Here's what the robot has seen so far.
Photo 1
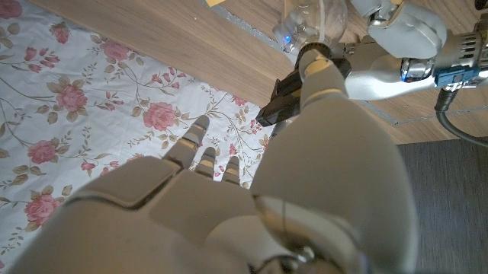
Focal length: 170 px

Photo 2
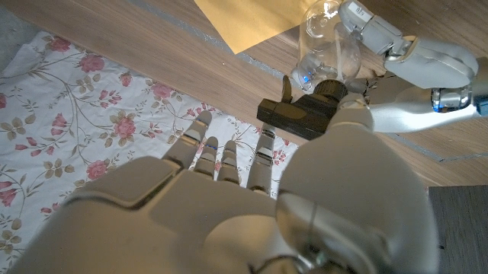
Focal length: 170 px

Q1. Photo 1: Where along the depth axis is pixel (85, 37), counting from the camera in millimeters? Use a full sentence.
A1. From the lens, pixel (85, 37) is about 432 mm away.

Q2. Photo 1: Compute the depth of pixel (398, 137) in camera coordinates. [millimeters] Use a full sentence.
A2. The camera is separated from pixel (398, 137) by 667 mm.

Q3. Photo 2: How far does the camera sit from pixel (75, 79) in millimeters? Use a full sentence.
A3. Pixel (75, 79) appears at a camera distance of 496 mm.

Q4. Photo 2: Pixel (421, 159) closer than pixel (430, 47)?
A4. No.

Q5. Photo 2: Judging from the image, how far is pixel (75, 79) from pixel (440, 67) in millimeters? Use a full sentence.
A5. Pixel (75, 79) and pixel (440, 67) are 767 mm apart.

